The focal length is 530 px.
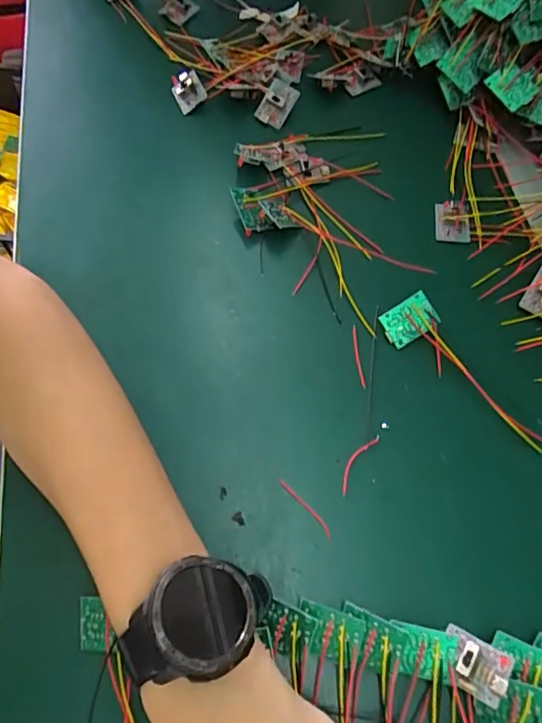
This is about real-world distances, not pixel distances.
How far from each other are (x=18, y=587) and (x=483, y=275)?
0.366 meters

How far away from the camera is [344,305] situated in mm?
379

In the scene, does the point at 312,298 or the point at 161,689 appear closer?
the point at 161,689

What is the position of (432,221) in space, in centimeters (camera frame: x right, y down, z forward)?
(12.8, -11.1, 41.8)

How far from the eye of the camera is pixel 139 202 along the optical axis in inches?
16.42

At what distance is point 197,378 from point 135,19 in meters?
0.399

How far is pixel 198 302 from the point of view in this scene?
376 mm

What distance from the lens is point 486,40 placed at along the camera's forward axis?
0.425 metres

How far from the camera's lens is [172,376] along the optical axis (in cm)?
35.1

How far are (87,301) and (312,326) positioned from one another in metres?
0.159

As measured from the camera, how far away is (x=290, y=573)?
0.297 m

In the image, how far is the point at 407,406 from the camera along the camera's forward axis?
1.136 ft

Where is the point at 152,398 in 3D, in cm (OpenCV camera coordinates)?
(-7.7, 2.4, 34.4)

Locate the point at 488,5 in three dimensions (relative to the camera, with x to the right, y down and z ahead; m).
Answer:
(0.171, -0.279, 0.413)

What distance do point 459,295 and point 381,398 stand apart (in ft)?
0.350

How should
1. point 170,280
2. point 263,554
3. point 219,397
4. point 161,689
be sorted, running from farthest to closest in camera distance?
1. point 170,280
2. point 219,397
3. point 263,554
4. point 161,689

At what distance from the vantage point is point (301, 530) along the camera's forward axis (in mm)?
308

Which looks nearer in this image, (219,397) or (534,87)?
(219,397)

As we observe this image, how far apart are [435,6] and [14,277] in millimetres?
409

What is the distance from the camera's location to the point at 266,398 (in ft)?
1.147

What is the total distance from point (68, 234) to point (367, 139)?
26.1cm

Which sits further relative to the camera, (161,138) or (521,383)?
(161,138)

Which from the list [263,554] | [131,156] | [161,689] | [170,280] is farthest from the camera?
[131,156]
